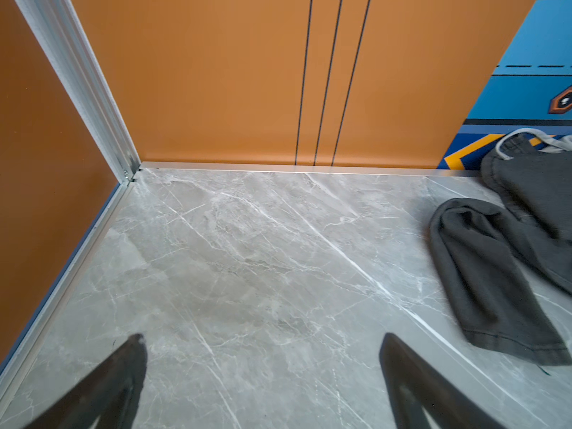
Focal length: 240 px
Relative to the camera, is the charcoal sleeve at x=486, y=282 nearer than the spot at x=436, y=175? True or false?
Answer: true
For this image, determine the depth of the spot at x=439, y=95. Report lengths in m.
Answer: approximately 0.402 m
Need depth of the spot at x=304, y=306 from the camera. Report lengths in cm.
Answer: approximately 28.8 cm
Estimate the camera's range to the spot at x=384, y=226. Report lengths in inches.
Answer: approximately 14.7 in
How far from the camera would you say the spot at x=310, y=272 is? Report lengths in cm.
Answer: approximately 31.6 cm
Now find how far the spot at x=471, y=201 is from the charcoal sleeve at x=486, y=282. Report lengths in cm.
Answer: approximately 10.0 cm
